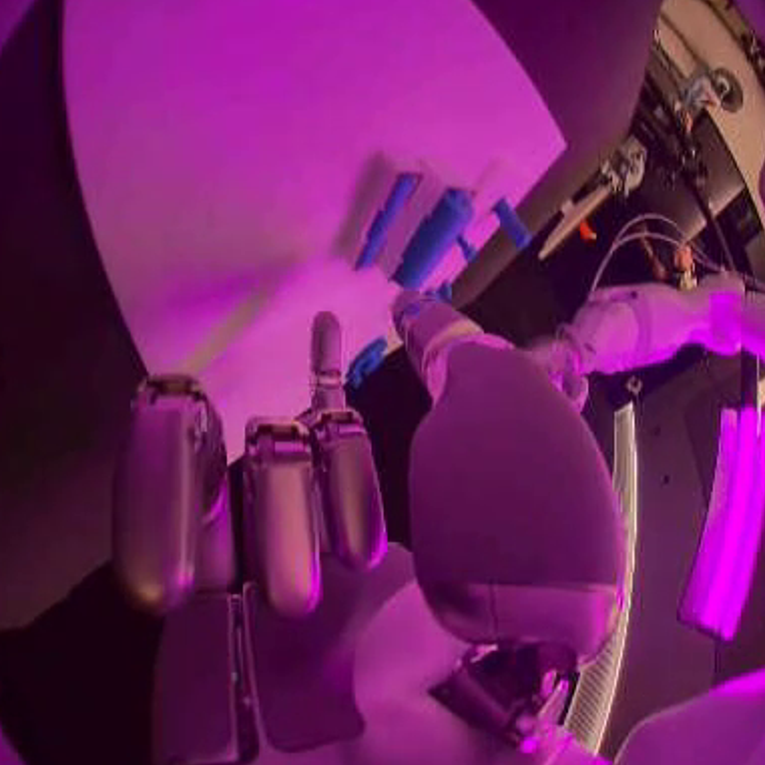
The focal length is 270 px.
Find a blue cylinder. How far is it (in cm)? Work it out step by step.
Position in the image: (432, 239)
Opposite edges: (400, 284), (466, 194)
Apparent span = √((466 - 400)² + (284 - 194)²) = 112 px
Real span ≈ 6.1 cm
Distance from the camera = focal length × real span / apparent span = 270 × 6.1 / 112 = 14.7 cm
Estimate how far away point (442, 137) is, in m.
0.114
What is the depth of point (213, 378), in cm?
14.4
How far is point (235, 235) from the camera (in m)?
0.087
